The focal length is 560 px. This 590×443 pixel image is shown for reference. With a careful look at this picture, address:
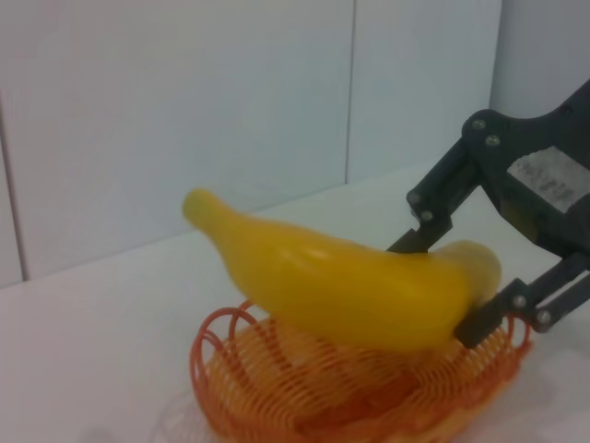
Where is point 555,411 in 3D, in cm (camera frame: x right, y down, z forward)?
(13.6, 9.6, 29.0)

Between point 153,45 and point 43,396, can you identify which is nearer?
point 43,396

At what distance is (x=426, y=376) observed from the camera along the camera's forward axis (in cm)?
30.6

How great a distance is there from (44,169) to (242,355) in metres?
0.23

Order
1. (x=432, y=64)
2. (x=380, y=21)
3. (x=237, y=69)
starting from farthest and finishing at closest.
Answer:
(x=432, y=64) > (x=380, y=21) > (x=237, y=69)

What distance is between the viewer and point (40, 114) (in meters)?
0.40

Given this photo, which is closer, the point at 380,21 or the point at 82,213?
the point at 82,213

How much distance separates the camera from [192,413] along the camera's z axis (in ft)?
0.94

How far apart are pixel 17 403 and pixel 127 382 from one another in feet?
0.18

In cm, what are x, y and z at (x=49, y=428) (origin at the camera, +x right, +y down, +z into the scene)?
(-11.6, 9.9, 27.6)

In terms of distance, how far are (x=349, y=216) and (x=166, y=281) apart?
21.9cm

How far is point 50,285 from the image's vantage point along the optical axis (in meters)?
0.42

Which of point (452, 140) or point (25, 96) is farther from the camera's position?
point (452, 140)

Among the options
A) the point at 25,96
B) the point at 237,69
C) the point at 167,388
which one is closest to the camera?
the point at 167,388

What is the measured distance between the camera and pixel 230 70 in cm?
50.7

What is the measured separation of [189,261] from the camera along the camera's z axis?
1.526ft

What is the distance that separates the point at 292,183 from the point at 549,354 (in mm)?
336

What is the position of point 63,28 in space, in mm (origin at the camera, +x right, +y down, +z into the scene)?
(-156, -136, 392)

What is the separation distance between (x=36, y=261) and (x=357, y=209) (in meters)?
0.32

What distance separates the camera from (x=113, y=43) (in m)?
0.42

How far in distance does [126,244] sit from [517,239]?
351mm

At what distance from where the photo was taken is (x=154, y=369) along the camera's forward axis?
32.2 centimetres

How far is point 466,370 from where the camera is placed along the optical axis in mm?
306
